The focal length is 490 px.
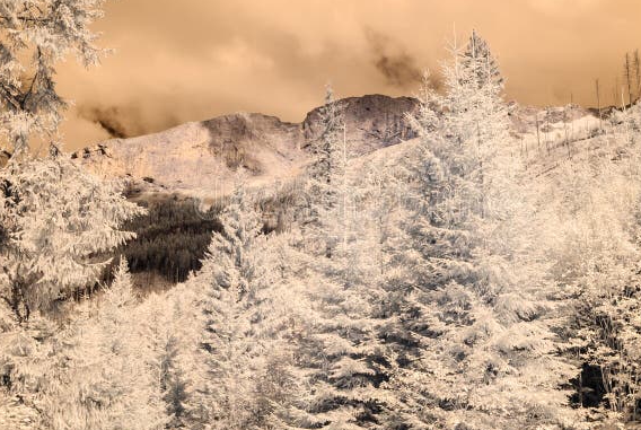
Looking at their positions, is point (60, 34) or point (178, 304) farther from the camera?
point (178, 304)

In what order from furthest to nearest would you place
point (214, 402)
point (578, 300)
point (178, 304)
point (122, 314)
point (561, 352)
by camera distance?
1. point (178, 304)
2. point (122, 314)
3. point (214, 402)
4. point (561, 352)
5. point (578, 300)

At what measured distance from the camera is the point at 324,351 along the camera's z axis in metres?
17.6

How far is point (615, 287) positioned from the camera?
17.0m

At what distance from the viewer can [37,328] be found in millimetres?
7969

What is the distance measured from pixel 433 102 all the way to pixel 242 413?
17781mm

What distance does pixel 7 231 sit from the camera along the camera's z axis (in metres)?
7.77

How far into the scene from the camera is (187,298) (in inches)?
2899

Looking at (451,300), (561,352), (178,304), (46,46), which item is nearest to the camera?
(46,46)

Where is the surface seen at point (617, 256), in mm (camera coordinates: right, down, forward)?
(11148, 1572, 17720)

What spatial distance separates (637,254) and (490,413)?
27.0ft

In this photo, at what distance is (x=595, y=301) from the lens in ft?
58.4

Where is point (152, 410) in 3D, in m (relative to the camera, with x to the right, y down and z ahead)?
(-8.05, 9.45, 25.48)

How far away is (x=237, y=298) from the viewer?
102 ft

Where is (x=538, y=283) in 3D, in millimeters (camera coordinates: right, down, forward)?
(6644, 2088, 14616)

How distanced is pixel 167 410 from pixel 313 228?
78.5ft

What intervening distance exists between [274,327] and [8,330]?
23.9 meters

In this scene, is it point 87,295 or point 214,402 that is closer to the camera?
point 87,295

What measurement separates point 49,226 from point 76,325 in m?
1.70

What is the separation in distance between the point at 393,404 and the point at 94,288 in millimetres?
9746

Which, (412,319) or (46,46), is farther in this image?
(412,319)

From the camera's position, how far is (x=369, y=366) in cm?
1760

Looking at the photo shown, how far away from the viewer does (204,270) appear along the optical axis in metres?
34.3
